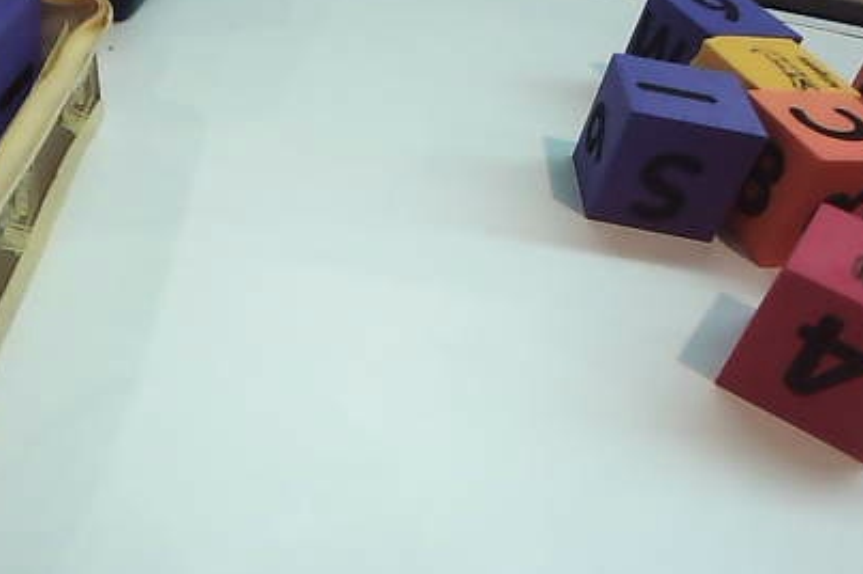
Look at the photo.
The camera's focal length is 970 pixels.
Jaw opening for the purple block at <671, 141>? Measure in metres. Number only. 0.065
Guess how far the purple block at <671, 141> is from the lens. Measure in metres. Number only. 0.363
